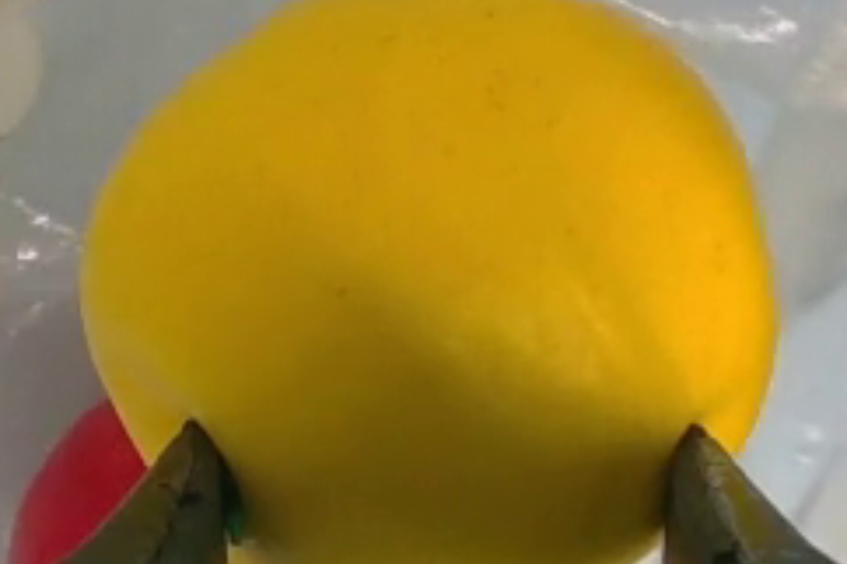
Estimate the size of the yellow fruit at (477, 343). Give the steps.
True size ≈ 6.6 cm
Endpoints: (249, 38), (636, 554)
Apparent size = √((636 - 249)² + (554 - 38)²) = 645 px
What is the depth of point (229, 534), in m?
0.132
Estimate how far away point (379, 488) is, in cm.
12.7
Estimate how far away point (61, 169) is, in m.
0.249
